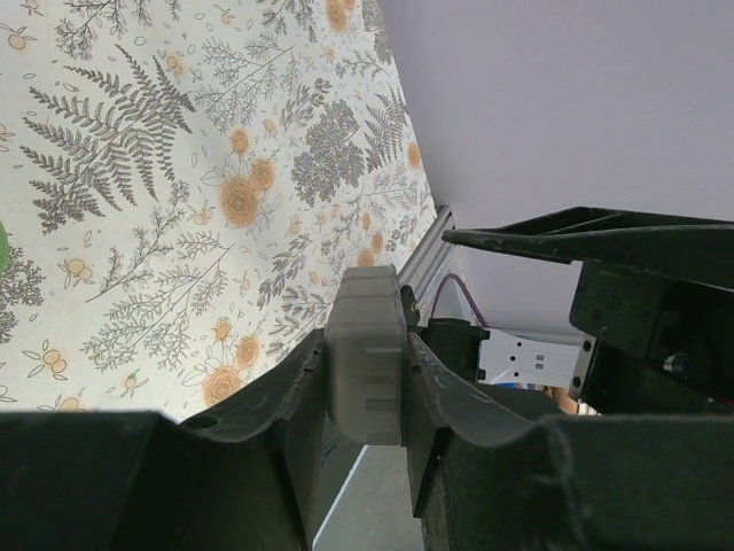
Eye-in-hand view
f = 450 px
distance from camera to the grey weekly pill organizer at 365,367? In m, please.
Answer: Around 0.123m.
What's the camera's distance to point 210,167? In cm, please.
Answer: Depth: 38.8cm.
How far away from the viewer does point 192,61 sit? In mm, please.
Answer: Somewhere near 370mm.
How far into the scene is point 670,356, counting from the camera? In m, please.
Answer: Looks like 0.188m.
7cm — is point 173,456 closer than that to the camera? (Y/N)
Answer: Y
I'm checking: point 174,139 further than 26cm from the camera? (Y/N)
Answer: Y
